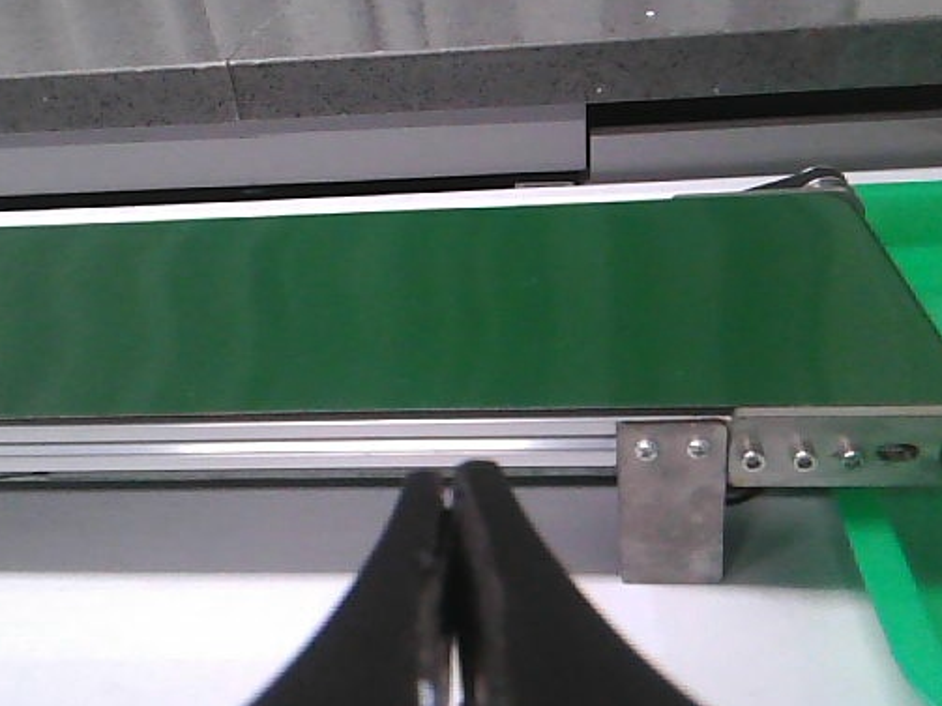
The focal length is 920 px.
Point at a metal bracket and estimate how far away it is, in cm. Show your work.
Pixel: (671, 461)
Edge pixels: (620, 500), (723, 500)
Span in pixels = 723 - 620 = 103 px
Physical span: about 3.3 cm
Depth = focal length * physical span / span in pixels = 920 * 3.3 / 103 = 29.5 cm
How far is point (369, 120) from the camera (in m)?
0.61
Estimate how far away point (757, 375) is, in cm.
30.0
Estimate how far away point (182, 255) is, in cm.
41.3
